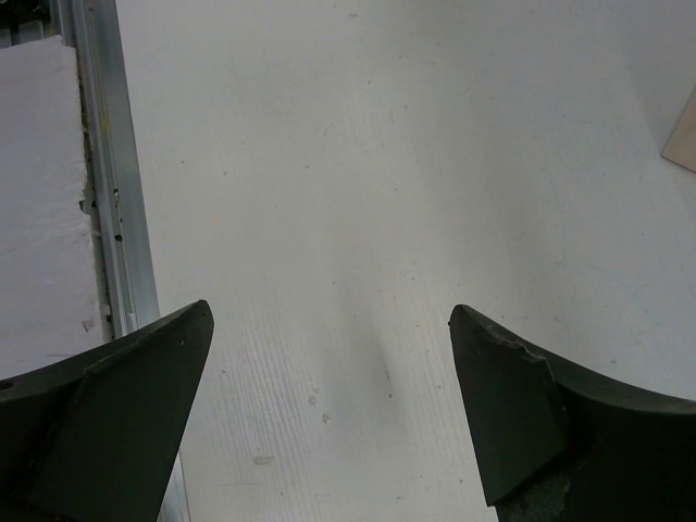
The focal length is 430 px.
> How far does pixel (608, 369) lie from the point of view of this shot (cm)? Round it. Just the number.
30
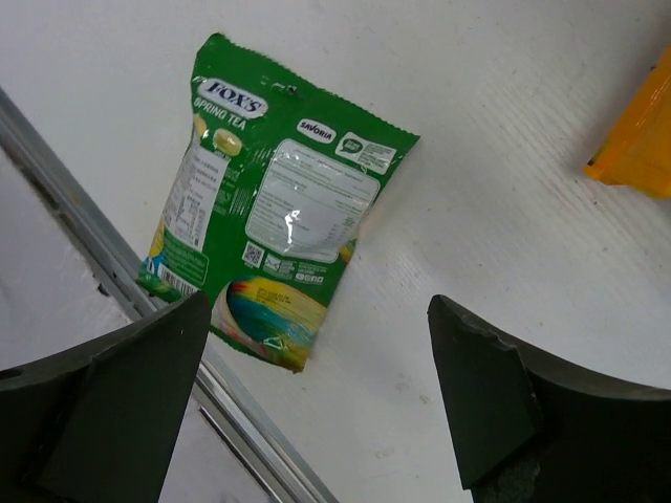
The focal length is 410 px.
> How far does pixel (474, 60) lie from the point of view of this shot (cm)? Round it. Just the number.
20
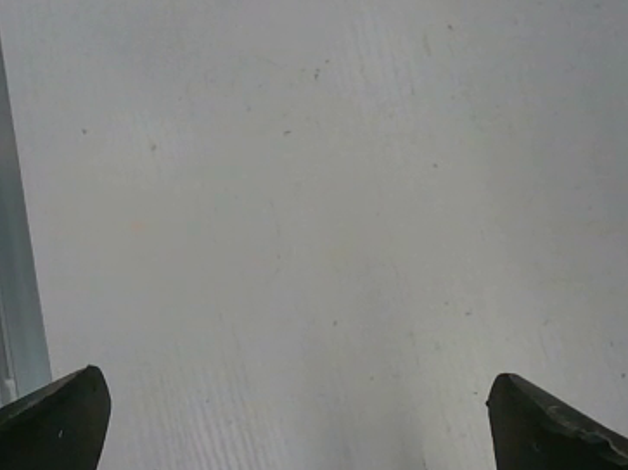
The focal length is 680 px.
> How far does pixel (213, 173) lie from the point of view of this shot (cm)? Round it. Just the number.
33
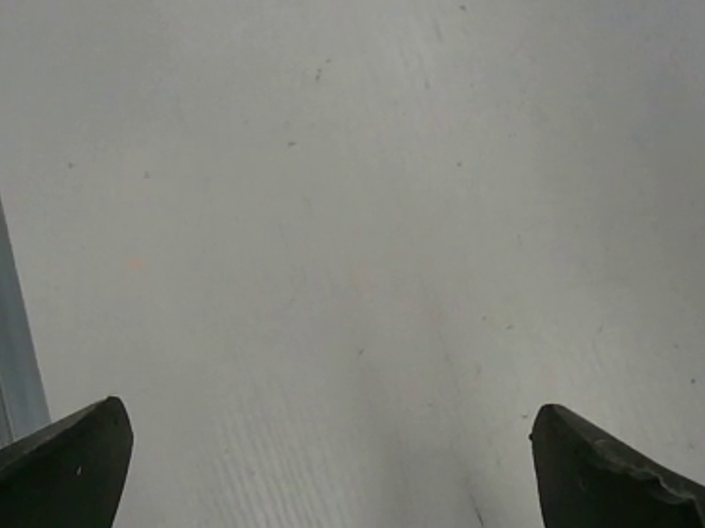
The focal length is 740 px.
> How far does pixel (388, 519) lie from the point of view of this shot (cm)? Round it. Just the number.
27
